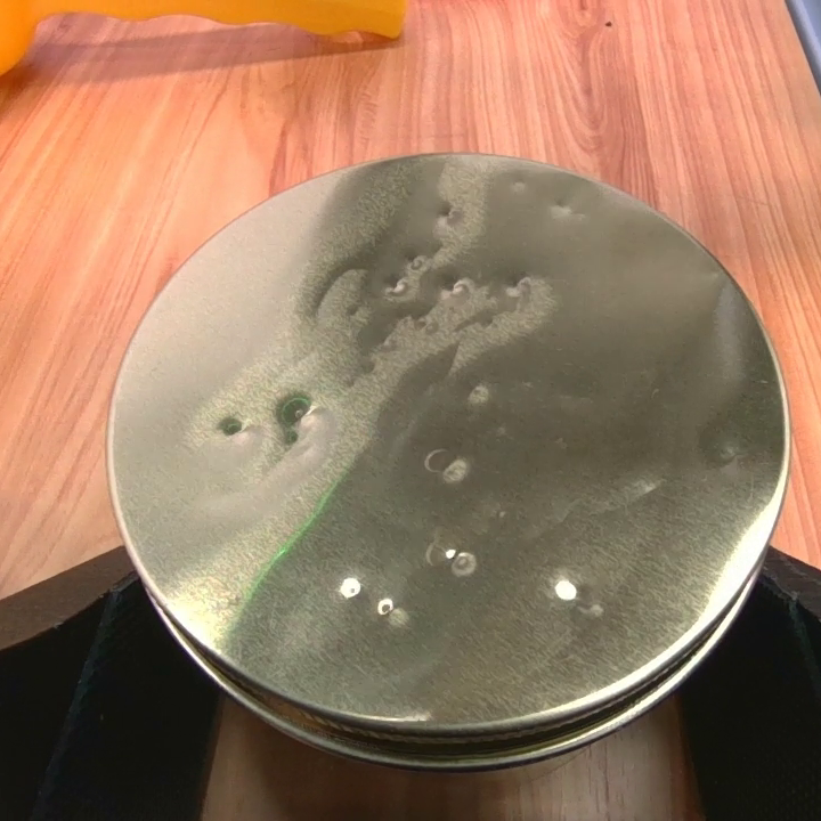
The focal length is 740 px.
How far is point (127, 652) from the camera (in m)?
0.094
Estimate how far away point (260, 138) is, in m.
0.223
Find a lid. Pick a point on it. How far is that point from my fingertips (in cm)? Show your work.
Where the fingertips would meet: pixel (451, 512), depth ≈ 14.9 cm
Lid: pixel (452, 423), depth ≈ 8.6 cm
Forward = object depth − fingertip depth = 8.6 − 14.9 = -6.3 cm
Right of the fingertips ≈ 0.0 cm
Down from the fingertips ≈ -1.8 cm
Distance = √(forward² + right² + down²) = √((-6.3)² + 0.0² + (-1.8)²) = 6.6 cm
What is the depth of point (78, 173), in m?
0.215
